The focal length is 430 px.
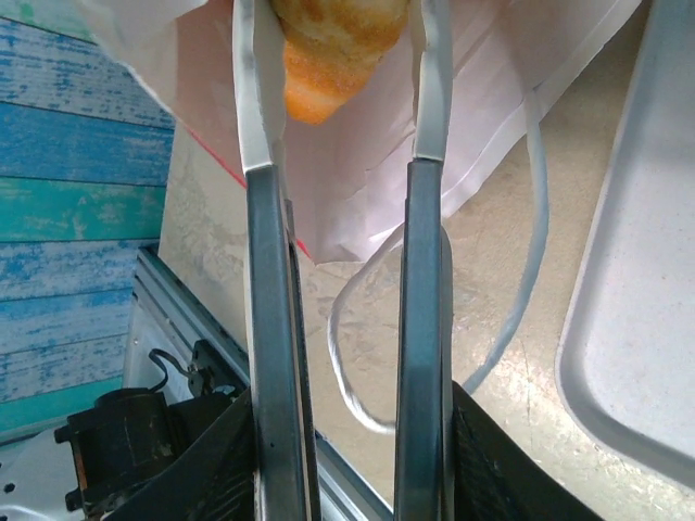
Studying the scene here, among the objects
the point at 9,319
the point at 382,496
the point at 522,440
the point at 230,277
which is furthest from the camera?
the point at 9,319

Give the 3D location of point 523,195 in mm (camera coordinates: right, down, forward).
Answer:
(91, -32, 218)

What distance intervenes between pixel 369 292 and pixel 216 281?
219mm

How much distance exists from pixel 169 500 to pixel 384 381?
0.249m

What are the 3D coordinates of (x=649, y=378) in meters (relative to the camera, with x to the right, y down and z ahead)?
(0.130, 0.052, 0.181)

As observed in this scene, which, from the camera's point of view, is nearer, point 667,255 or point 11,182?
point 667,255

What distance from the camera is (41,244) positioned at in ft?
1.722

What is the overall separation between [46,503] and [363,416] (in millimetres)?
219

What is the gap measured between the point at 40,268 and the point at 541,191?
0.587 meters

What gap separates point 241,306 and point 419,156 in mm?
363

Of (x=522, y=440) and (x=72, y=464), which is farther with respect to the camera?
(x=72, y=464)

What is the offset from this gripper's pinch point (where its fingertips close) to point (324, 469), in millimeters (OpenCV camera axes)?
(-21, 138, 247)

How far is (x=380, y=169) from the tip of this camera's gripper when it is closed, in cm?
14.9

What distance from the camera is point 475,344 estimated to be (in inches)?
9.54

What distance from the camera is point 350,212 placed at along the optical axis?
23.2cm

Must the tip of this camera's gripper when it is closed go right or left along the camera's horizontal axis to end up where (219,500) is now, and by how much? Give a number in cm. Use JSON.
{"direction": "left", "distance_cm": 1.8}

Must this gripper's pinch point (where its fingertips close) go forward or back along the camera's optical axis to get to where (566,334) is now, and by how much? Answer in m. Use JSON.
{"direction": "forward", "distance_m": 0.099}

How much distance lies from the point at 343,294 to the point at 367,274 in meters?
0.035

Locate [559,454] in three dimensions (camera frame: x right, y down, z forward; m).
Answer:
(0.106, 0.098, 0.211)

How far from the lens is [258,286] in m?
0.078

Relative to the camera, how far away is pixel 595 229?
18.7cm

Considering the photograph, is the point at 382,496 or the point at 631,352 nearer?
the point at 631,352

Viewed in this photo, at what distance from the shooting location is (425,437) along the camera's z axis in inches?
2.71

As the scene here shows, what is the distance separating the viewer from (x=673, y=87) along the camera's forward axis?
17.1 cm

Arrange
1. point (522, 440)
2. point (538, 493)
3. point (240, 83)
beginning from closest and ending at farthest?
point (538, 493) < point (240, 83) < point (522, 440)

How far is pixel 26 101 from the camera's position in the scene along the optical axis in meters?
0.456

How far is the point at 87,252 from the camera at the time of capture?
1.860ft
